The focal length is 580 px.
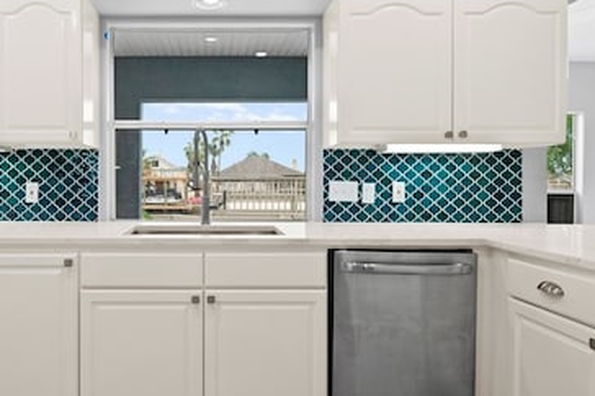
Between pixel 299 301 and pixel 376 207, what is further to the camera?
pixel 376 207

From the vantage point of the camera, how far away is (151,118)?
121 inches

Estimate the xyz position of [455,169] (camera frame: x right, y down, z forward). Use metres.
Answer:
(0.80, -0.15, 3.19)

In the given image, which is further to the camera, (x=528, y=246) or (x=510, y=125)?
(x=510, y=125)

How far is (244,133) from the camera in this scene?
125 inches

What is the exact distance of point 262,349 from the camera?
2365mm

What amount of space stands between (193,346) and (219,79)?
1.99m

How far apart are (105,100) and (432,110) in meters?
1.65

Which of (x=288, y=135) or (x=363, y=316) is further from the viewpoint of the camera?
(x=288, y=135)

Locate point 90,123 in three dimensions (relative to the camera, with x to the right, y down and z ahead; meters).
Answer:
(-1.00, -0.36, 2.69)

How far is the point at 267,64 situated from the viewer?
3.43 meters

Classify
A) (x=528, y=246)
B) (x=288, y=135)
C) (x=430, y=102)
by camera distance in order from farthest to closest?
(x=288, y=135)
(x=430, y=102)
(x=528, y=246)

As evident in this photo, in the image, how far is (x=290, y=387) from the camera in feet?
7.84

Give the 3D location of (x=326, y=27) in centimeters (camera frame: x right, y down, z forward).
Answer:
(14, -86, 297)

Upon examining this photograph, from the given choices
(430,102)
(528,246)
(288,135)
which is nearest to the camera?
(528,246)

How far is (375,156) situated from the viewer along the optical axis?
315cm

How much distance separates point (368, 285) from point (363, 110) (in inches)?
31.5

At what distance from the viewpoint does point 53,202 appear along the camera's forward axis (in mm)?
2899

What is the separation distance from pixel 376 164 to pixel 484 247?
0.80m

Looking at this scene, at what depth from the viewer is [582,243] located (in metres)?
2.34

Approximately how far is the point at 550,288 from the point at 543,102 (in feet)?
3.35

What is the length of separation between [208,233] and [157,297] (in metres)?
0.55

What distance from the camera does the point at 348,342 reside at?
7.90 feet
